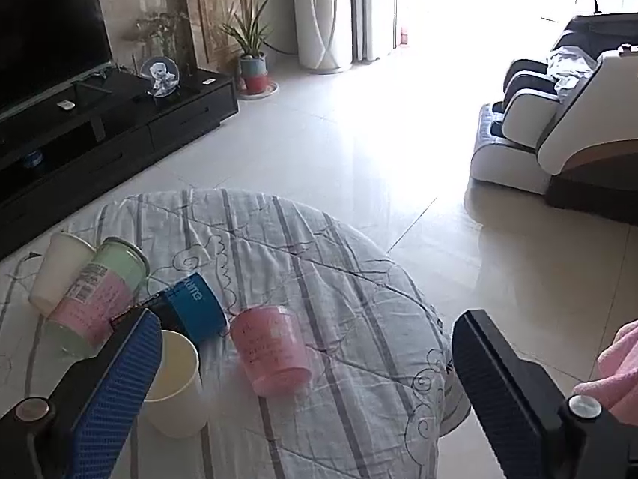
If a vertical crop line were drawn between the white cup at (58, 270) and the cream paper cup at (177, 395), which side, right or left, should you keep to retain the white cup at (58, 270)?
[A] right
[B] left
[B] left
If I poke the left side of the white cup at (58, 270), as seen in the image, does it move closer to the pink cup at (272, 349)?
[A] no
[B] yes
[B] yes
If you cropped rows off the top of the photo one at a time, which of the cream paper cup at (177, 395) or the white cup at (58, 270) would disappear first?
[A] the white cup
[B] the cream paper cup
[A] the white cup
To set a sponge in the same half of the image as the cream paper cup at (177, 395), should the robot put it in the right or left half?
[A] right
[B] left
[B] left
